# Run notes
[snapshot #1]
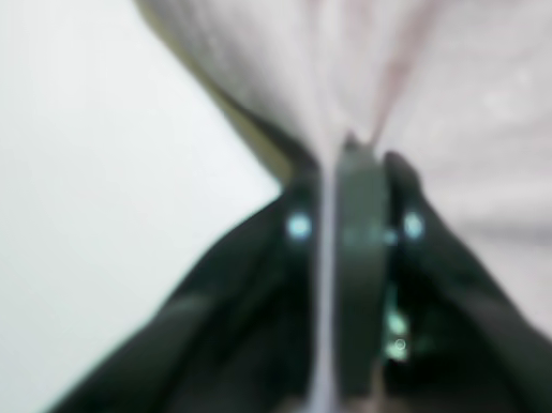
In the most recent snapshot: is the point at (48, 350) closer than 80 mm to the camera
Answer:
No.
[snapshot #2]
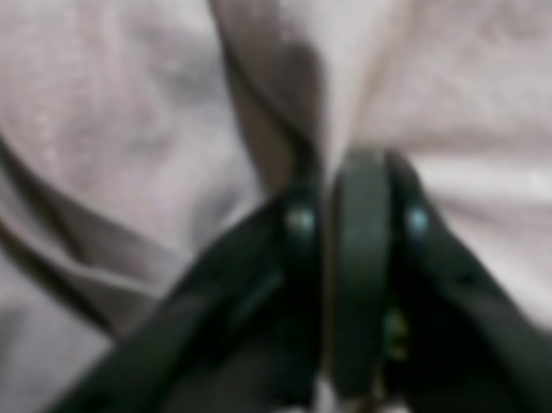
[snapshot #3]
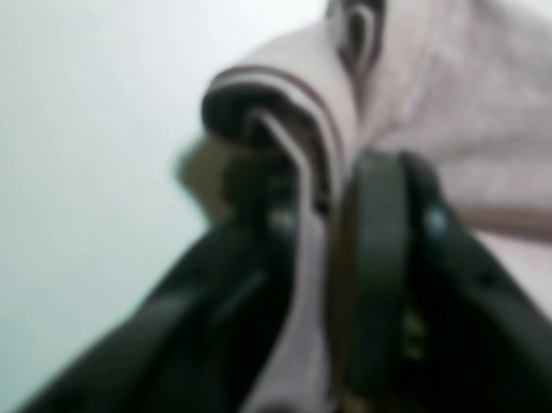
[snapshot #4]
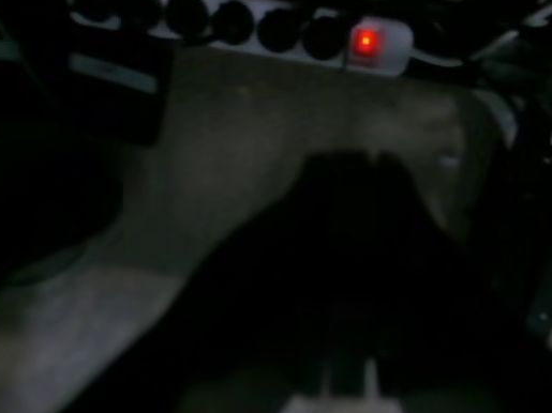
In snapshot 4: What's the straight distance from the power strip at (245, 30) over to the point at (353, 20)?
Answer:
roughly 95 mm
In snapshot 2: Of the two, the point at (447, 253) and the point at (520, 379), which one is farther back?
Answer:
The point at (447, 253), it's more distant.
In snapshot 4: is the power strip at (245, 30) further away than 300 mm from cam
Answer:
Yes.
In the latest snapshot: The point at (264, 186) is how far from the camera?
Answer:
714 mm.
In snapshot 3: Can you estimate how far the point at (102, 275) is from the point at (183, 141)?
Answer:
I get 35 mm.
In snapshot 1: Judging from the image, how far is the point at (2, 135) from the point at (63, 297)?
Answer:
Just about 38 mm.
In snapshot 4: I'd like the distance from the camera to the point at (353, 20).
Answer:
About 512 mm from the camera.
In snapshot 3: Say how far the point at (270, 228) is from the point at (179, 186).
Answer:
About 42 mm.
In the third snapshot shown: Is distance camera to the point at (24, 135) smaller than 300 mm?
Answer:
Yes.
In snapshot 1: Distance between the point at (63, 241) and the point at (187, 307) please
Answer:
Around 55 mm, point to point.
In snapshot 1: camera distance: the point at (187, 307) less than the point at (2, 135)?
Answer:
Yes.
